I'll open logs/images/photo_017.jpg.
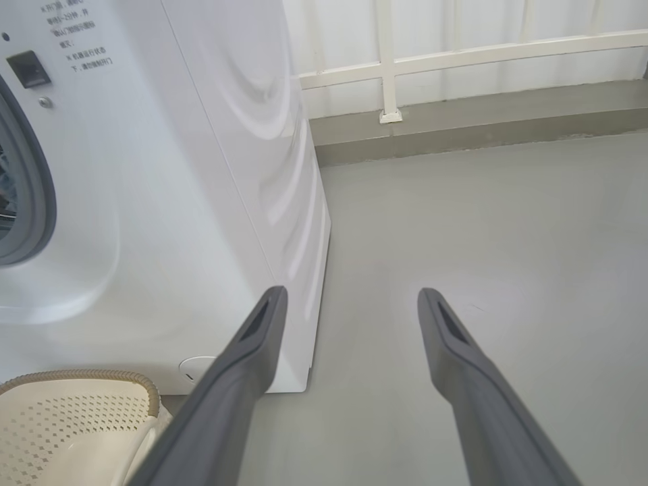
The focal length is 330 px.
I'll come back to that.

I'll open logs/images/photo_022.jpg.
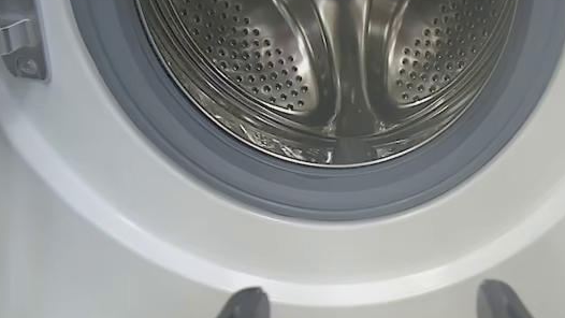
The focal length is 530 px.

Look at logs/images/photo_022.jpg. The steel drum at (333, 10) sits 60.9 centimeters from the camera.
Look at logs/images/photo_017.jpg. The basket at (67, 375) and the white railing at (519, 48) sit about 107.5 centimeters from each other.
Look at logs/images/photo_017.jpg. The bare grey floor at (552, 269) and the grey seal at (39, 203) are 64.8 centimeters apart.
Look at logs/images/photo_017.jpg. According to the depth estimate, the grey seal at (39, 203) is 27.7 centimeters from the camera.
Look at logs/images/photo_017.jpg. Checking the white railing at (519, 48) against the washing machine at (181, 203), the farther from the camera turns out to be the white railing.
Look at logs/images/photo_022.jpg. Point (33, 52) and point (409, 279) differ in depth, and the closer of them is point (33, 52).
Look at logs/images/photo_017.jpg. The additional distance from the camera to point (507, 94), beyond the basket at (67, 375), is 51.8 centimeters.
